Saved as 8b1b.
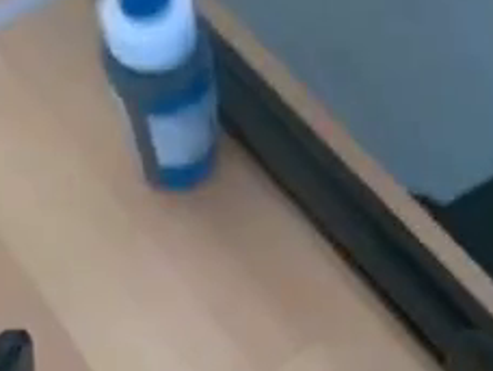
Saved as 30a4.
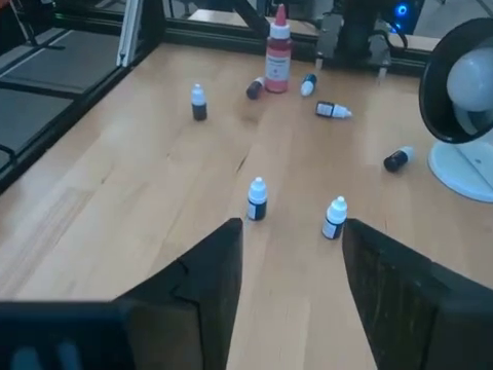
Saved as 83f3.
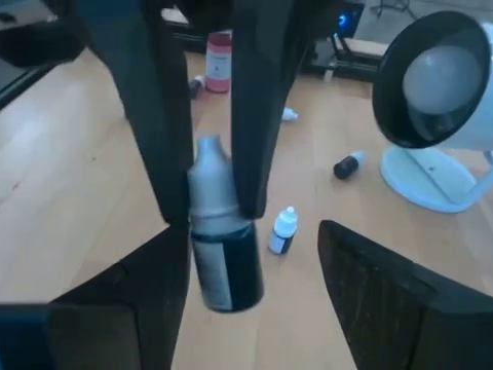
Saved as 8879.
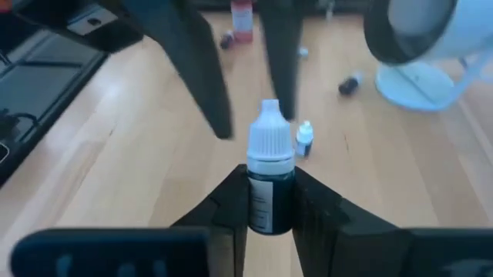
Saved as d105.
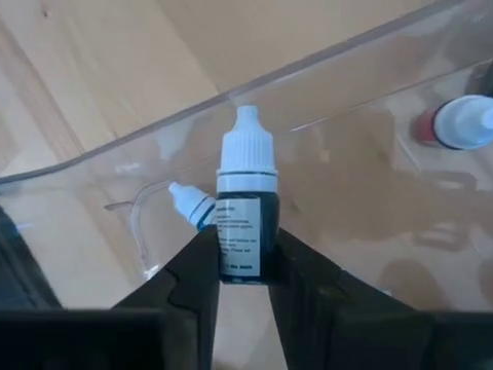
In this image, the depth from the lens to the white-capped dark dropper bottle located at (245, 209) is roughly 9.2 centimetres.
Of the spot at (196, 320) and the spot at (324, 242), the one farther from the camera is the spot at (324, 242).
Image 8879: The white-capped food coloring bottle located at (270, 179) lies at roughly 9.0 centimetres from the camera.
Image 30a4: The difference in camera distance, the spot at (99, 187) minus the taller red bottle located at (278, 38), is -8.9 centimetres.
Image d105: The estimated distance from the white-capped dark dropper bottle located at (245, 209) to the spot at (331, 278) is 3.0 centimetres.
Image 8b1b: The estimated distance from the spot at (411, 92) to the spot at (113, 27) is 94.3 centimetres.
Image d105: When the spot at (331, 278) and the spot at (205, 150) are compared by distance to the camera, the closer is the spot at (331, 278).
